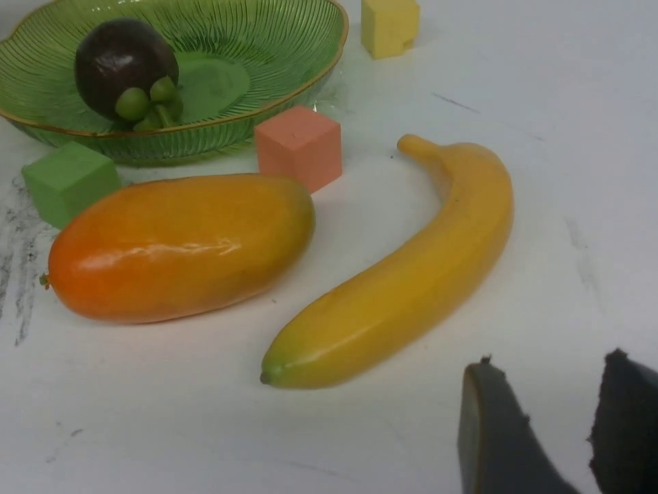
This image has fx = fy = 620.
* **sensor-to-banana located at (406,281) distance:** 26.0 cm
* **distance camera to the point at (357,59):** 47.9 cm
* **3D distance between the point at (197,66) and the banana located at (406,281):** 29.9 cm
